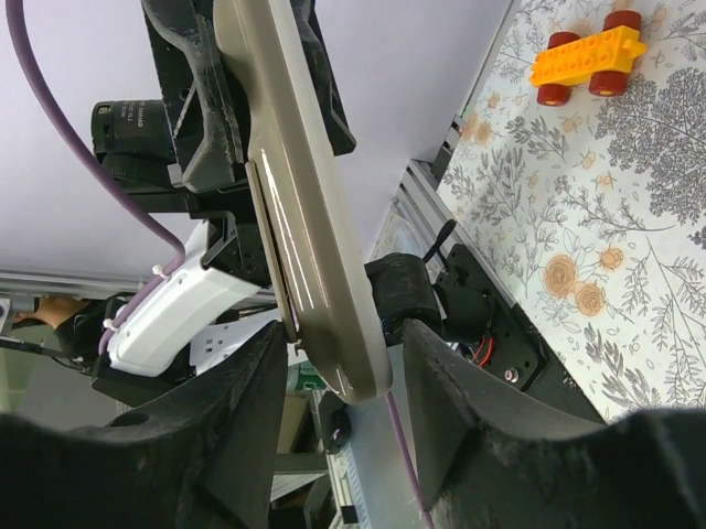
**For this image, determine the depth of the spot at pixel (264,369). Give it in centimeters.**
10.7 cm

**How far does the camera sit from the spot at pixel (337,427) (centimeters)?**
86.5 cm

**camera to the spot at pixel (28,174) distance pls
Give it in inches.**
24.8 in

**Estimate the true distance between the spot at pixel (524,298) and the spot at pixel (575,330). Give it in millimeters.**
71 mm

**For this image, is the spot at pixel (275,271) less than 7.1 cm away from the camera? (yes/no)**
No

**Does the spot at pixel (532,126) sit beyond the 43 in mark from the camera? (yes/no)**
No

